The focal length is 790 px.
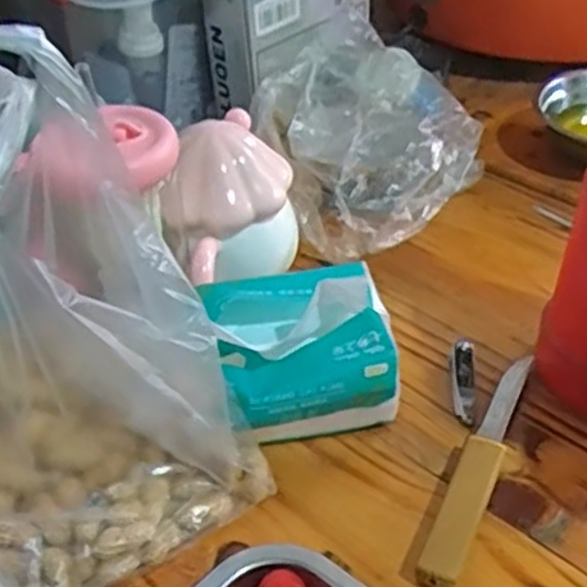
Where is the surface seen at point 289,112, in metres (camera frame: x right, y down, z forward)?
(-0.003, -0.143, 0.647)

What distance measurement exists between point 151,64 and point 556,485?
45.5 centimetres

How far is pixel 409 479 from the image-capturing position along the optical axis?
0.440 m

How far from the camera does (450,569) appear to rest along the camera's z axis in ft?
1.233

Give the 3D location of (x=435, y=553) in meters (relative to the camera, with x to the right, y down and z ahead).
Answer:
(0.071, 0.130, 0.383)

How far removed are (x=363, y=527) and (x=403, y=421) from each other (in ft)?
0.269

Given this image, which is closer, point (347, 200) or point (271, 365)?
point (271, 365)

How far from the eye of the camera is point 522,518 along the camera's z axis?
41.3 cm

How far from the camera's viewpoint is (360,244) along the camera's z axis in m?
0.578

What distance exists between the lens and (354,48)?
0.673 m

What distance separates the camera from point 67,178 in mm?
378

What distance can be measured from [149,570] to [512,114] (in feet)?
1.832

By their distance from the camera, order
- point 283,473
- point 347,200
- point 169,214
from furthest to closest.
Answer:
point 347,200
point 169,214
point 283,473

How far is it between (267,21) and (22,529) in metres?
0.435

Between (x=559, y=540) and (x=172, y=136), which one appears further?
(x=172, y=136)

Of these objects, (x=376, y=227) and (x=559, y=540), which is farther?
(x=376, y=227)

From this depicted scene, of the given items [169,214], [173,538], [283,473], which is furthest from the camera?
[169,214]

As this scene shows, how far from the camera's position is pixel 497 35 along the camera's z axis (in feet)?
2.696

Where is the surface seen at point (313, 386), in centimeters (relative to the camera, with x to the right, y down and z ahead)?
(1.1, 5.1, 43.0)

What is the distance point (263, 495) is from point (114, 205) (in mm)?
176

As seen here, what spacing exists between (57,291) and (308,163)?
315 millimetres

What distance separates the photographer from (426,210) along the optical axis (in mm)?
630

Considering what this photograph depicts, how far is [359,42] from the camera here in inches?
26.37
